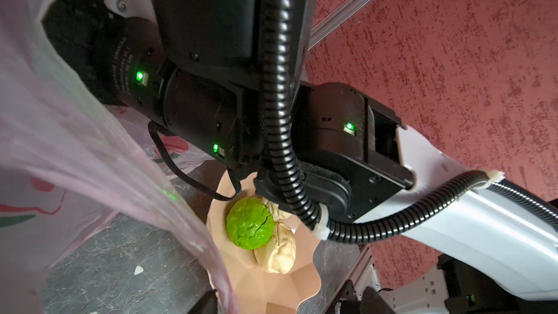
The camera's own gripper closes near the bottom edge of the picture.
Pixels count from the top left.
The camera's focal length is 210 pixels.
What is the full left/right, up/down, forward/back move of the jaws toward the peach dish located at [277, 311]? Tell me briefly.
=> Travel 1.6 centimeters left, 22.5 centimeters down and 14.3 centimeters forward.
Looking at this frame, how far are the fingertips from the green ball located at [249, 222]? Tell me briefly.
=> About 21.1 centimeters straight-line.
